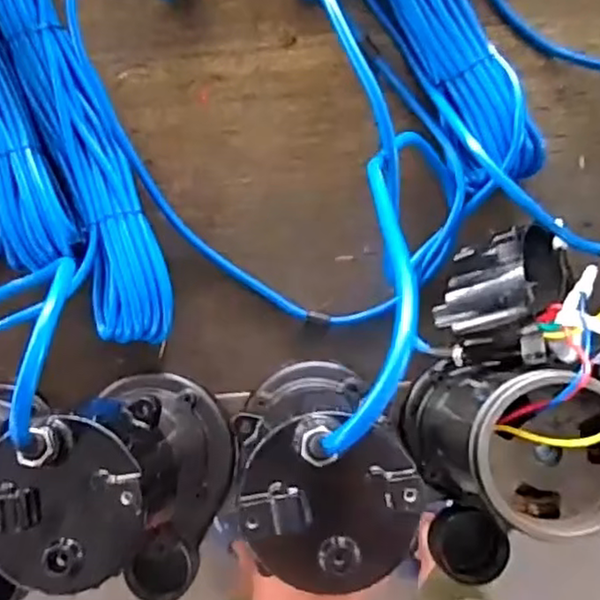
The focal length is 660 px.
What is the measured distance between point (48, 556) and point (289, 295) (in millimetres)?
304

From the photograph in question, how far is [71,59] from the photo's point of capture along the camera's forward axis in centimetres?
52.1

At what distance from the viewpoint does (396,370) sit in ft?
0.815

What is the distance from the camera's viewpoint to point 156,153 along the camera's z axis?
0.555 m

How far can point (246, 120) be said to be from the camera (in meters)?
0.563

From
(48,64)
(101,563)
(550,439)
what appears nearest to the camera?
(101,563)

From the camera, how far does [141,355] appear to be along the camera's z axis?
1.842ft

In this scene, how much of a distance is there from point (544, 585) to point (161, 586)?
43.58 inches

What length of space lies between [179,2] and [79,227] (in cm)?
21.7

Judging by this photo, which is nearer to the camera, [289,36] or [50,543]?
[50,543]

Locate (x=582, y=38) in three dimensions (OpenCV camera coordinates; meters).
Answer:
(0.238, -0.221, 0.582)

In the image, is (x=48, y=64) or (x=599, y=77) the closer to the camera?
(x=48, y=64)

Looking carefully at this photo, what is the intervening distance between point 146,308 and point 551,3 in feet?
1.404

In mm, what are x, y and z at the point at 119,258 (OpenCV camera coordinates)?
(-137, -31, 492)

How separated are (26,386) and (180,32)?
409 millimetres

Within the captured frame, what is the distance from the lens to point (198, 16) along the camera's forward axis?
0.572 meters

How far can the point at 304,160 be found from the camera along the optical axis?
560 millimetres

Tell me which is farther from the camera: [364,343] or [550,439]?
[364,343]

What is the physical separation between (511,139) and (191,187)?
254 mm

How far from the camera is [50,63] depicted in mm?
519

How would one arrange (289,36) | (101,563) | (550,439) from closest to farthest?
(101,563) → (550,439) → (289,36)

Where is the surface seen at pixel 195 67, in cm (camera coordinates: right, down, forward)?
(-9.1, -19.8, 56.6)

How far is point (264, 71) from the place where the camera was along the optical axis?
56.6 centimetres
